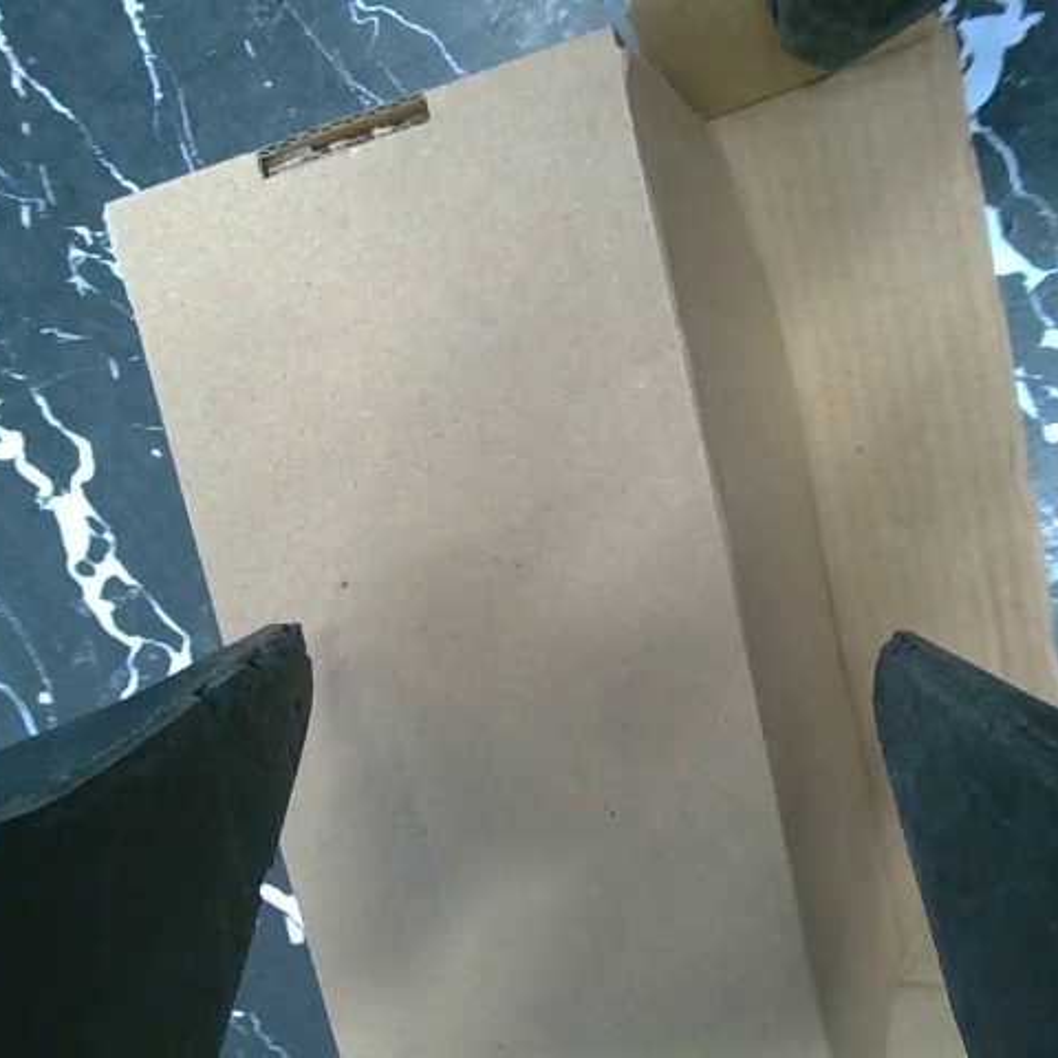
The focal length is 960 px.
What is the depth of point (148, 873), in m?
0.098
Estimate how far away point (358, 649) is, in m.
0.156
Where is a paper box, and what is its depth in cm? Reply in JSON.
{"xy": [461, 554], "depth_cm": 14.9}
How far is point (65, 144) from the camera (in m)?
0.215
